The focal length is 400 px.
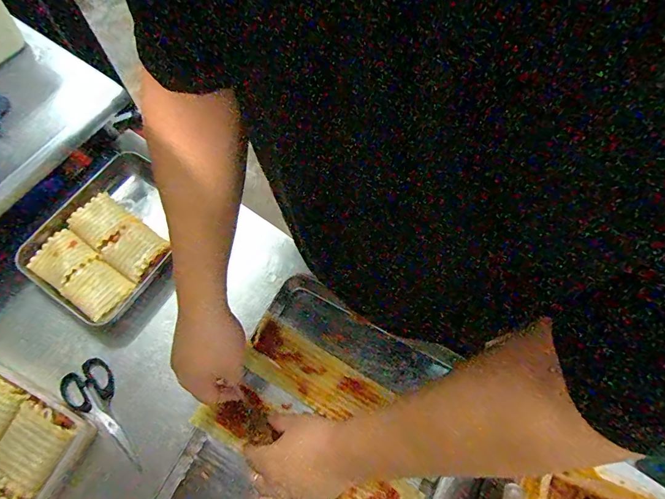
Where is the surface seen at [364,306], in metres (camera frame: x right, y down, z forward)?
(0.040, 0.073, 0.509)

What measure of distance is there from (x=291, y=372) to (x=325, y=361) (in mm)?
53

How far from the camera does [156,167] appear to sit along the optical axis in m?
0.414

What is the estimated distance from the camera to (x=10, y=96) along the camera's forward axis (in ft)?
1.869

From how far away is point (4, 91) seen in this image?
0.565 m

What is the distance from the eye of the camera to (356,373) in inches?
19.54

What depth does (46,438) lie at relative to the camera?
1.494 ft

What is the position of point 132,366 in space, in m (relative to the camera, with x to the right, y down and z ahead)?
(-0.293, 0.172, 0.564)

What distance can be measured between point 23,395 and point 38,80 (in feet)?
1.554

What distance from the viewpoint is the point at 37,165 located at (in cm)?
55.9

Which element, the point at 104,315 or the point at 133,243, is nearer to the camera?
the point at 104,315

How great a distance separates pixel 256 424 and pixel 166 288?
253 millimetres

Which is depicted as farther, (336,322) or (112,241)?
(112,241)

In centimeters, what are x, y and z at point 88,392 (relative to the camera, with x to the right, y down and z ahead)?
(-33.9, 19.8, 53.3)

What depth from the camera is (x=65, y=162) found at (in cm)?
60.4

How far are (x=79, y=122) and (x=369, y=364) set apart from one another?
62.5cm

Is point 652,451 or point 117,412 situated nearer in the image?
point 652,451

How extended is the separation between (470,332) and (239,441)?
318 millimetres

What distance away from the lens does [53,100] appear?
2.029 ft

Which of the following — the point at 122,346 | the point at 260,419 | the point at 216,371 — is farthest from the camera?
the point at 122,346

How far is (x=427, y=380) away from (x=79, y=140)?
61.1cm

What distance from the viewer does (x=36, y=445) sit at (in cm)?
45.1

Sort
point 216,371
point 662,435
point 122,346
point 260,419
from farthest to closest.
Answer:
point 122,346 > point 260,419 > point 216,371 > point 662,435
